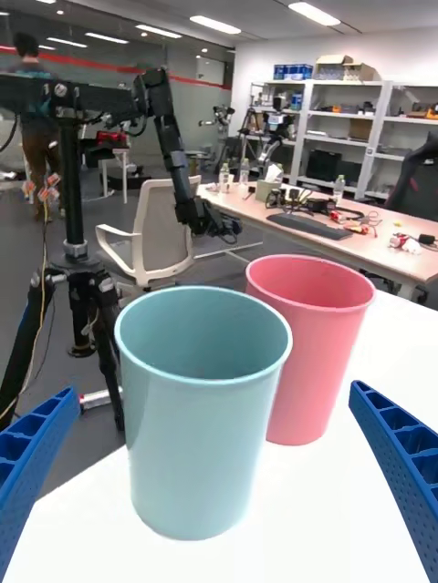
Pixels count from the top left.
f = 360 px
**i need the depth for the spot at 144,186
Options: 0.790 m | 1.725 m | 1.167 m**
1.725 m

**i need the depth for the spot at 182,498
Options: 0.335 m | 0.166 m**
0.335 m

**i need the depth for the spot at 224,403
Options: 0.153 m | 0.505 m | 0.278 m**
0.278 m

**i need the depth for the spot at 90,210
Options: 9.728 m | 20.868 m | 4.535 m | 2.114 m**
4.535 m

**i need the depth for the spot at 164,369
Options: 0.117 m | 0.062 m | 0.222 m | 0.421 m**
0.421 m

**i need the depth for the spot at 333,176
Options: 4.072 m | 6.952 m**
6.952 m

